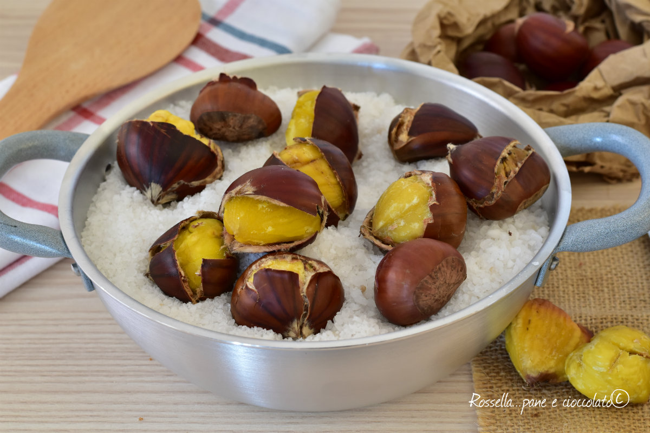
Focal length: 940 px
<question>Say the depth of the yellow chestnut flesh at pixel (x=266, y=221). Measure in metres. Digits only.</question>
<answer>0.301</answer>
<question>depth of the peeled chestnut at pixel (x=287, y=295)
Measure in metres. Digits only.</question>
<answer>0.290</answer>
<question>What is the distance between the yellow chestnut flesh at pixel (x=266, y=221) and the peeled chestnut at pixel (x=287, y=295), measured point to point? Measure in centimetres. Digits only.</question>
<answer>2.6</answer>
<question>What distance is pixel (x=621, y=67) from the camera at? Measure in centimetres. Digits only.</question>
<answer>41.1</answer>
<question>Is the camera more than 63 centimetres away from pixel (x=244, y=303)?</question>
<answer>no</answer>
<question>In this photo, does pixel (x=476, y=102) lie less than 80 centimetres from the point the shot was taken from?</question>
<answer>yes</answer>
